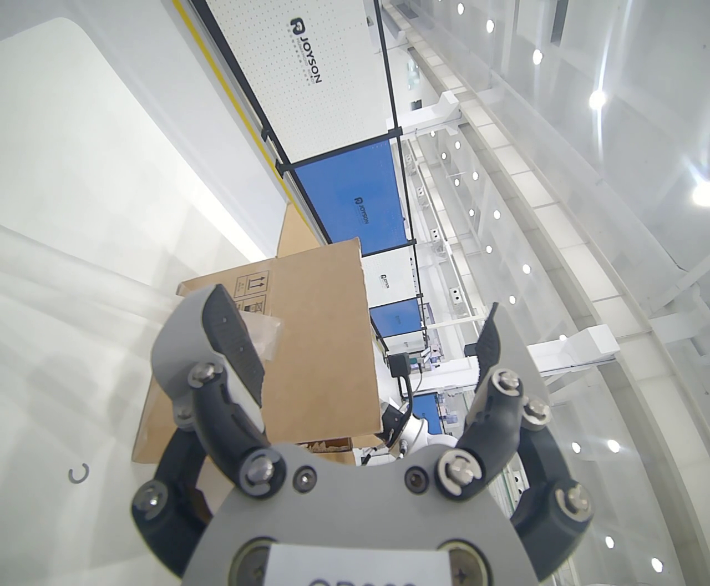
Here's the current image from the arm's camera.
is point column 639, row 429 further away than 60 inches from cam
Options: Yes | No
Yes
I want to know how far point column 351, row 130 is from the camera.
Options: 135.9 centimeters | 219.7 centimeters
219.7 centimeters
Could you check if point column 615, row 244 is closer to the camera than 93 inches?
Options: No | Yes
No
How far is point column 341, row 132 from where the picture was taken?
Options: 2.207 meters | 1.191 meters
2.207 meters
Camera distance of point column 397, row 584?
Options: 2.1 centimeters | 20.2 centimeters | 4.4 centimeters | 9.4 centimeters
4.4 centimeters
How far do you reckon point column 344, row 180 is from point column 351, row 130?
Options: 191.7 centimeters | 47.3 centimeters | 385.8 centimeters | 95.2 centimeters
47.3 centimeters
